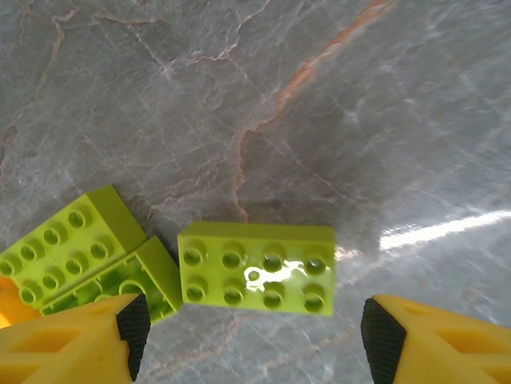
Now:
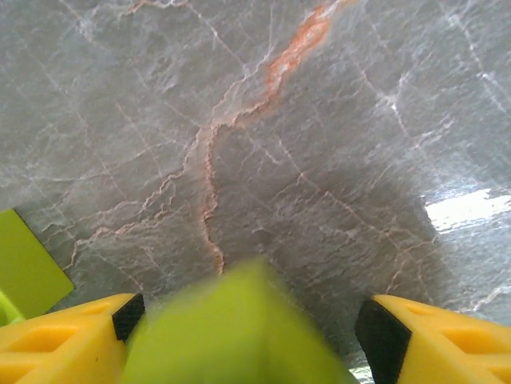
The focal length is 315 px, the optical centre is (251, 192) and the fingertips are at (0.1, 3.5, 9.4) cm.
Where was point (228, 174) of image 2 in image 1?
[252, 162]
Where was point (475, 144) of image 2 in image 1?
[405, 142]
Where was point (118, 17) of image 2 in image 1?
[187, 65]
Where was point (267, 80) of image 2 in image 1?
[277, 103]
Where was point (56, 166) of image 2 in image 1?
[141, 157]
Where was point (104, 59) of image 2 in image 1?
[176, 90]
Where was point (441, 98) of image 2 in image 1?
[383, 114]
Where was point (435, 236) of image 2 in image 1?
[385, 202]
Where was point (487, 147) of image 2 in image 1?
[413, 144]
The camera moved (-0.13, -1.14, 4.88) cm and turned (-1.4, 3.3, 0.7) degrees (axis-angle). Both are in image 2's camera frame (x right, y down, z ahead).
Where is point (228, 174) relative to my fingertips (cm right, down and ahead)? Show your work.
Match in image 1: (252, 162)
Lens distortion: small
Without the rotation = (252, 162) rotated by (1.4, -3.3, -0.7) degrees = (233, 154)
Shift in y = 154 − 174 = -20 px
Pixels from centre = 154 − 192 = -38 px
Depth = (focal length × move down − pixels from centre × move ahead) / shift = (315 × (-1.14) − (-38) × 4.88) / (-20) = (-359.1 − (-185.44)) / (-20) = -173.66 / (-20) = 8.7 cm
Right of the camera = (x − centre x) × depth / focal length = (228 − 251) × 8.7 / 315 = -0.6 cm
Down from the camera = (y − centre y) × depth / focal length = (174 − 192) × 8.7 / 315 = -0.5 cm
From the fingertips = (right, down, depth) − fingertips = (-0.6, -0.5, 8.7) − (0.1, 3.5, 9.4) = (-0.7, -4.0, -0.7) cm
Would closing now pinch that exact spot? no
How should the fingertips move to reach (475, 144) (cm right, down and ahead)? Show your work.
Match in image 1: (405, 142)
Lens distortion: small
Without the rotation = (405, 142) rotated by (1.4, -3.3, -0.7) degrees = (383, 134)
Shift in x = 383 − 475 = -92 px
Pixels from centre = 383 − 251 = 132 px
Depth = (focal length × move right − pixels from centre × move ahead) / shift = (315 × (-0.13) − 132 × 4.88) / (-92) = (-40.95 − 644.16) / (-92) = -685.11 / (-92) = 7.4 cm
Right of the camera = (x − centre x) × depth / focal length = (475 − 251) × 7.4 / 315 = 5.3 cm
Down from the camera = (y − centre y) × depth / focal length = (144 − 192) × 7.4 / 315 = -1.1 cm
From the fingertips = (right, down, depth) − fingertips = (5.3, -1.1, 7.4) − (0.1, 3.5, 9.4) = (5.2, -4.6, -2.0) cm
Would closing now pinch that exact spot? no
